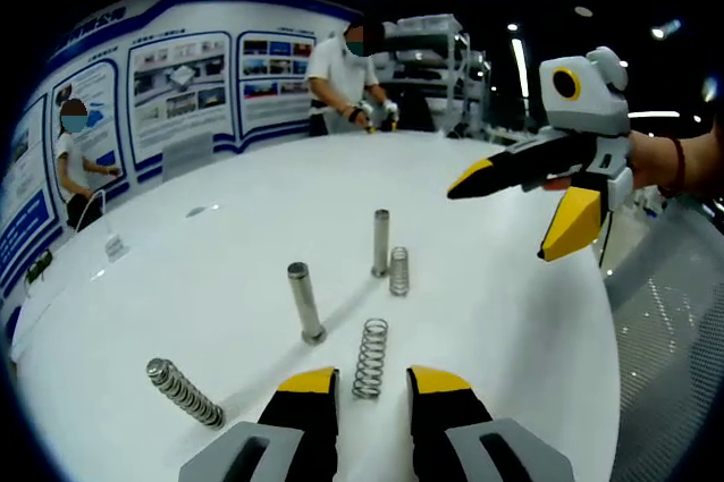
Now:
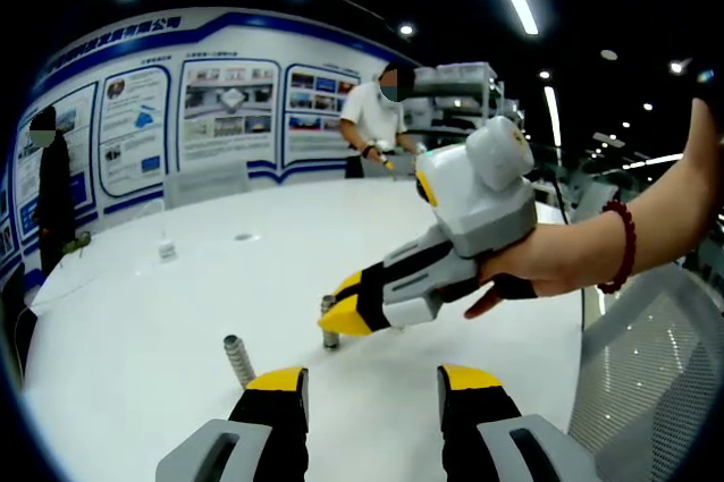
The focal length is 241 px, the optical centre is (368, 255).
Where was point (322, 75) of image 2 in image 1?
[276, 39]
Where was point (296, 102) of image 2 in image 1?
[250, 69]
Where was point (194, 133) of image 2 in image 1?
[146, 119]
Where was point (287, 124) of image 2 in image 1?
[242, 93]
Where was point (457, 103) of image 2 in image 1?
[418, 56]
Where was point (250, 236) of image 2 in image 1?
[203, 209]
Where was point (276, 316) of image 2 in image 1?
[236, 306]
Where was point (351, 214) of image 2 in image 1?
[317, 169]
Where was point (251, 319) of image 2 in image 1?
[206, 314]
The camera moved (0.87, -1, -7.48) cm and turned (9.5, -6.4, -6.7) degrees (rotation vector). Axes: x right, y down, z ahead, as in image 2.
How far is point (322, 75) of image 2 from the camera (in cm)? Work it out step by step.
Same point in image 1: (276, 39)
Lens distortion: too large to triangulate
Depth ≈ 201.3 cm
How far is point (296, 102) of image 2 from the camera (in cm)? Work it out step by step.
Same point in image 1: (250, 69)
Lens distortion: too large to triangulate
Depth ≈ 198.0 cm
